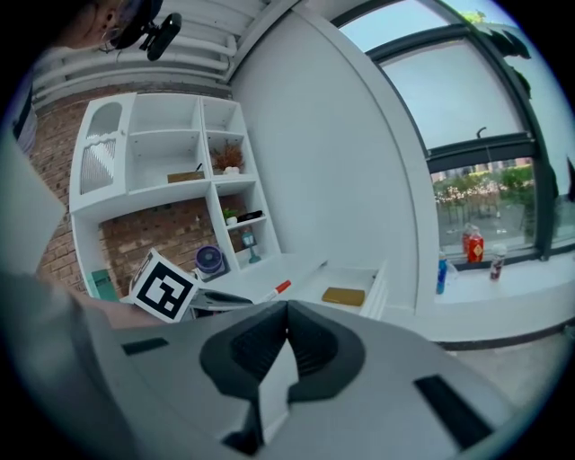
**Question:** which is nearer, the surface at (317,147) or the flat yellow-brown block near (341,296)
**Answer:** flat yellow-brown block near (341,296)

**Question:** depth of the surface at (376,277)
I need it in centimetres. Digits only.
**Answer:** 33.5

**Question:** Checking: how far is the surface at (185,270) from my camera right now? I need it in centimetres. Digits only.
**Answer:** 71.8

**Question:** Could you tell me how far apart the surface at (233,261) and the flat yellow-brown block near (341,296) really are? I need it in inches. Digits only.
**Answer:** 21.5

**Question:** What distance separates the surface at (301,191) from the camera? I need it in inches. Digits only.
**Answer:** 30.1

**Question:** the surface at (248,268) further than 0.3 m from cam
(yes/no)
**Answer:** yes

